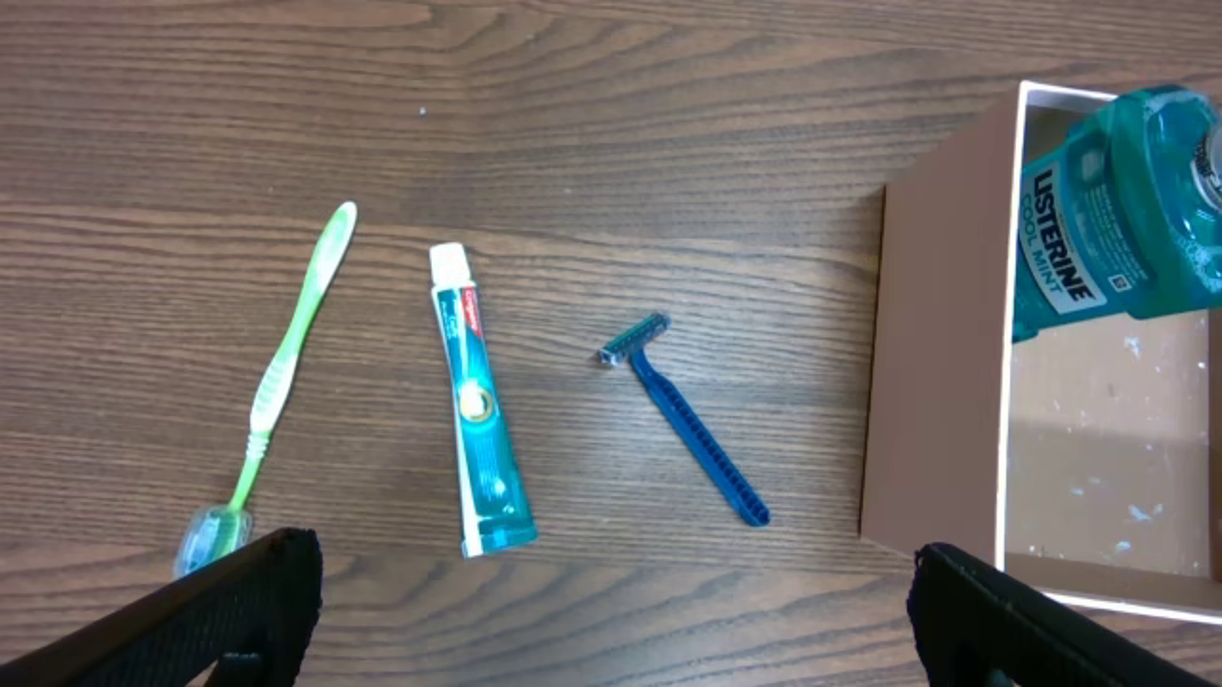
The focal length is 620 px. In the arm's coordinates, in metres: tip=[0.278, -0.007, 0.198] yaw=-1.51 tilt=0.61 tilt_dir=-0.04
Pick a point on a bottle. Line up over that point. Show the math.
Bottle: at (1121, 191)
Spot straight below the gripper: (581, 477)
Gap right in the image ~ 0.175 m
Gap up in the image ~ 0.102 m
Image right, in the arm's axes = (cos(yaw), sin(yaw)) = (cos(-1.51), sin(-1.51)) = (0.061, -0.998)
Image up, in the arm's axes = (-sin(yaw), cos(yaw)) = (0.998, 0.061)
Move = gap right * image right + gap up * image up = 0.175 * (0.061, -0.998) + 0.102 * (0.998, 0.061) = (0.112, -0.168) m
Target = tip + move = (0.278, -0.007) + (0.112, -0.168) = (0.390, -0.175) m
Length of the move = sqrt(0.112**2 + (-0.168)**2) = 0.202 m
Already lined up (within 0.02 m)? 0.202 >= 0.02, so no
